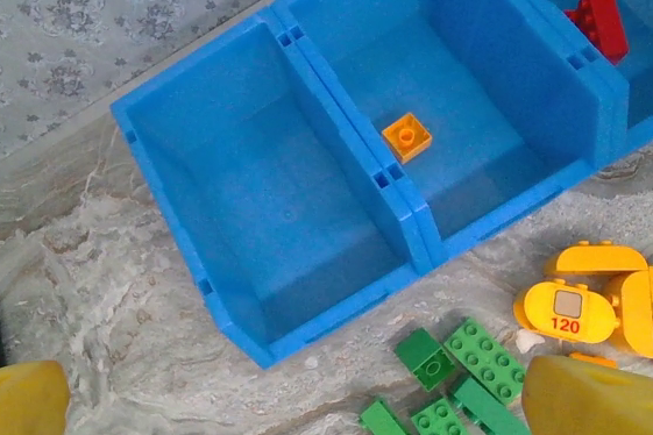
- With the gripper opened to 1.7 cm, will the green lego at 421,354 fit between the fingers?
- no
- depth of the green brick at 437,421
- 35.2 cm
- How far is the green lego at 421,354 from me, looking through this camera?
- 35.8 cm
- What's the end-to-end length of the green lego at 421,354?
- 4.3 cm
